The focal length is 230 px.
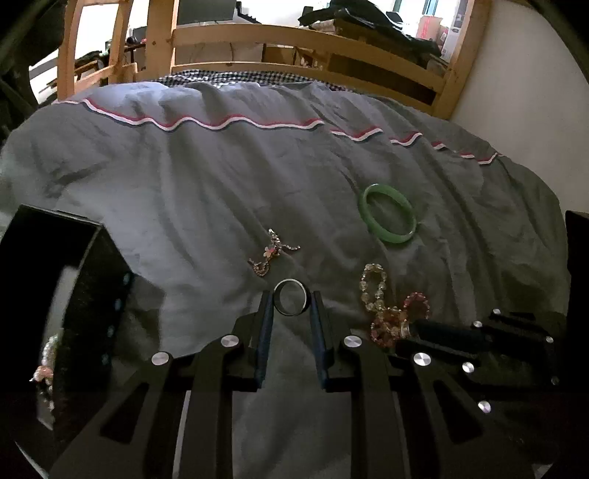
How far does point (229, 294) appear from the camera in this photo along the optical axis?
6.02 inches

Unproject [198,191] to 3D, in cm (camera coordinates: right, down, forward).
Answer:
(-8.3, -4.8, 18.7)

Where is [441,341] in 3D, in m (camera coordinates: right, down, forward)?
(0.099, 0.063, 0.117)

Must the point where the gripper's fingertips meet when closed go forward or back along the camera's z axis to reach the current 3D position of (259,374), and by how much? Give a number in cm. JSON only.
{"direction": "back", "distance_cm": 6.1}

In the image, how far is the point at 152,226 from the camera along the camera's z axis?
0.544 feet

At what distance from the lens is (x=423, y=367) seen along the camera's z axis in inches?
2.39

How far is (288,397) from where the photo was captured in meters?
0.12

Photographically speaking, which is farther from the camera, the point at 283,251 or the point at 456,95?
the point at 456,95

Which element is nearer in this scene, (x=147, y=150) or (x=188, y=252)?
(x=188, y=252)

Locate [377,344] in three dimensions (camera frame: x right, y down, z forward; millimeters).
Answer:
(67, 78, 158)

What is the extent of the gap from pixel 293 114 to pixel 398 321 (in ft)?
1.03

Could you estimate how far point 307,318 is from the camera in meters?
0.16

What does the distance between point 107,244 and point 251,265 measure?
0.11 meters

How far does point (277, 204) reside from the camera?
197 mm

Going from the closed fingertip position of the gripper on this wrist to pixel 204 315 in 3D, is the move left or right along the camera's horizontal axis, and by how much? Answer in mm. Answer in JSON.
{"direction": "left", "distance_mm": 60}

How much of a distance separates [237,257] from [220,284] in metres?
0.03

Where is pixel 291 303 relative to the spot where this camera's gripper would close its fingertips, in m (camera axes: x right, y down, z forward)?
(0.000, 0.000, 0.003)

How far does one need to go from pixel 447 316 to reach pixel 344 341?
162mm

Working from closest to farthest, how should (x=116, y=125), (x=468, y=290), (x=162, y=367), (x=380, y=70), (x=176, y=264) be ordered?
(x=162, y=367) < (x=176, y=264) < (x=468, y=290) < (x=116, y=125) < (x=380, y=70)

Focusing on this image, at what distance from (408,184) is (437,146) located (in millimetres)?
188

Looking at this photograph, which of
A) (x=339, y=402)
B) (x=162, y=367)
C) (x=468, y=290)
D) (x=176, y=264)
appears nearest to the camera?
(x=162, y=367)

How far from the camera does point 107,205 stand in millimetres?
160

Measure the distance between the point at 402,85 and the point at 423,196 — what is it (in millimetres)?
718

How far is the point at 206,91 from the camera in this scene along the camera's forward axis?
323 millimetres

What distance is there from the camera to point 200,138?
228 mm

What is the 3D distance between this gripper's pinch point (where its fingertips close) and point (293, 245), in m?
0.06
